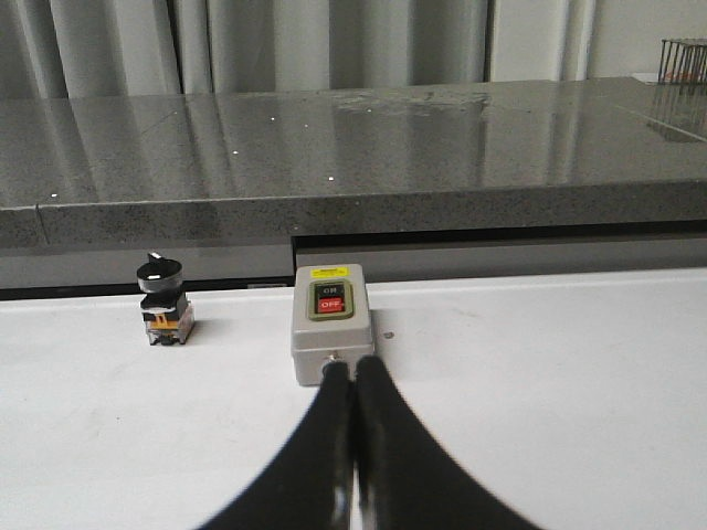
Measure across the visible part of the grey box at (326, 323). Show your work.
True size ~ 5.7 cm
Endpoints: (291, 327), (371, 319)
Size in pixels = sqrt((371 - 291)**2 + (327 - 319)**2) = 80 px
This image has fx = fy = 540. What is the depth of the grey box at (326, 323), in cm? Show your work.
Distance from the camera = focal length * true size / size in pixels = 540 * 5.7 / 80 = 38.5 cm
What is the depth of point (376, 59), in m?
1.072
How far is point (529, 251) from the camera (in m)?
0.534
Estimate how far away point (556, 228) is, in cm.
53.0
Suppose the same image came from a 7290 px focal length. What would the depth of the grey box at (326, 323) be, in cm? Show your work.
Distance from the camera = focal length * true size / size in pixels = 7290 * 5.7 / 80 = 519.4 cm
